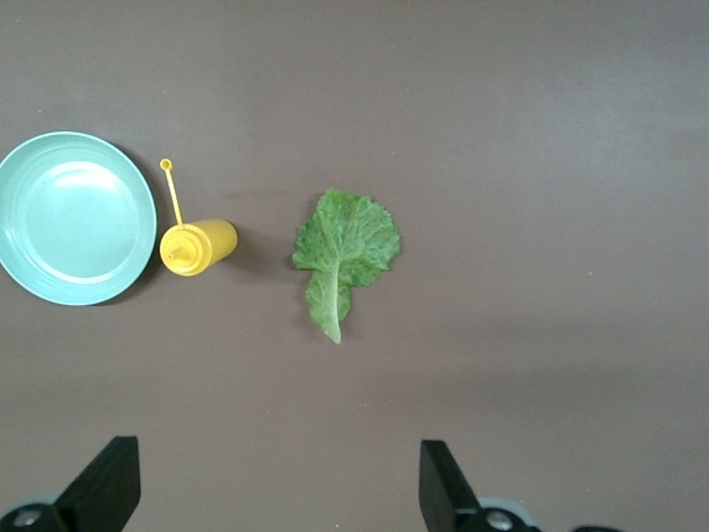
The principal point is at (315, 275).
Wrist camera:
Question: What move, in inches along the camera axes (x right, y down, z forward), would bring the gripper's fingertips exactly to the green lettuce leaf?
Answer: [1.7, -3.5, 15.3]

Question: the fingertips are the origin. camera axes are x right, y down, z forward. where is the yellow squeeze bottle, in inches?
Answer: [-3.6, -3.4, 10.3]

